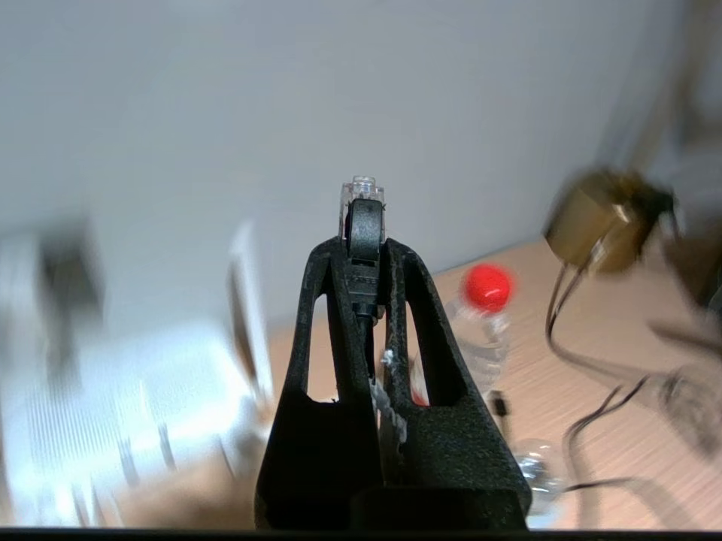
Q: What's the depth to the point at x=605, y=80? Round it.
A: 0.60 m
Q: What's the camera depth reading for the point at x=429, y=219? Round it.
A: 0.55 m
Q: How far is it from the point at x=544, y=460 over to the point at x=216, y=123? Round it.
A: 0.42 m
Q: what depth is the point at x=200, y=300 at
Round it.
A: 0.44 m
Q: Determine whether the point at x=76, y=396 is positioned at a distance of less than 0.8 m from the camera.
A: Yes
